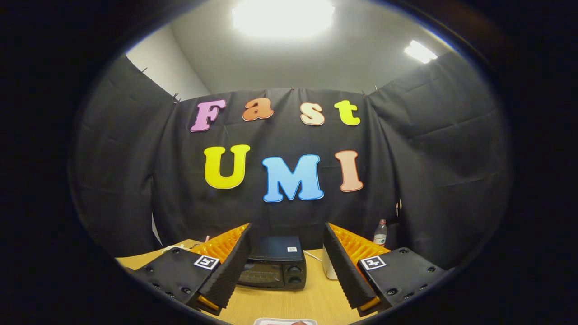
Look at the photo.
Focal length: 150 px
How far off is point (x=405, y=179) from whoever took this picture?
About 72.4 centimetres from the camera.

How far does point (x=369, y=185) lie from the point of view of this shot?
Point (x=369, y=185) sits about 83.3 centimetres away.

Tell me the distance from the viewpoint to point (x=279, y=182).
The camera is 79.9 centimetres from point (x=279, y=182).

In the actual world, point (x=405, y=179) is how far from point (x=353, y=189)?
About 37.5 centimetres.

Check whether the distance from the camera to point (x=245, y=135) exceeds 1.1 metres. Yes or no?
No.

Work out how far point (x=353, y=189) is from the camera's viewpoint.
Close to 82.7 centimetres.

